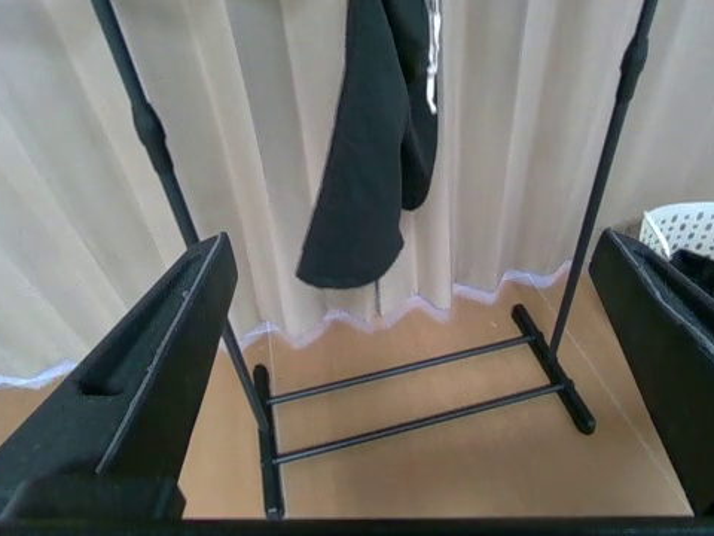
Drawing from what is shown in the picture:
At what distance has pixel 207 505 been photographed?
3.688 feet

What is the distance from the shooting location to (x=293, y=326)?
1.453 metres

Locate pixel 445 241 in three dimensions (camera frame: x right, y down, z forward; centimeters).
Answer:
(24.1, -7.1, 131.4)

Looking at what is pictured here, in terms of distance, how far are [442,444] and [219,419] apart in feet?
1.923

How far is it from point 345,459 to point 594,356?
29.26 inches

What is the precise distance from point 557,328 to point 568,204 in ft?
1.203

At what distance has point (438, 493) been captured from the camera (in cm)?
109.4

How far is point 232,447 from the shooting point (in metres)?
1.229

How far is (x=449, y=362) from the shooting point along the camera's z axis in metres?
1.361

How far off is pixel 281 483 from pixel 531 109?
106.7 cm

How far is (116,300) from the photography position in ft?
4.279

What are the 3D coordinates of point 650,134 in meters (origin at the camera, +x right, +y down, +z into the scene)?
(0.776, -0.353, 1.234)

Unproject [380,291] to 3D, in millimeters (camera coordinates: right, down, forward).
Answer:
(66, 66, 1389)

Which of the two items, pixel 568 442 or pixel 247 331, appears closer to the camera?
pixel 568 442

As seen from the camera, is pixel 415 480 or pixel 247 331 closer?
pixel 415 480

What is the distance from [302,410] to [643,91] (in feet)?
3.868

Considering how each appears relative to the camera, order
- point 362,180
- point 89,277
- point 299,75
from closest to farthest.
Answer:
point 362,180
point 299,75
point 89,277

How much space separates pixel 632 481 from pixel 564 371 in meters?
0.320

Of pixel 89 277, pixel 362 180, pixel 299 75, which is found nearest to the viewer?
pixel 362 180

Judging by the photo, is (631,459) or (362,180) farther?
(631,459)

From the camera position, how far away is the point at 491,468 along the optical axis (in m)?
1.121

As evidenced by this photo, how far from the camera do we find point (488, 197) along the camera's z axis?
4.234 ft

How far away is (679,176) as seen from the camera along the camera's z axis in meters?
1.350
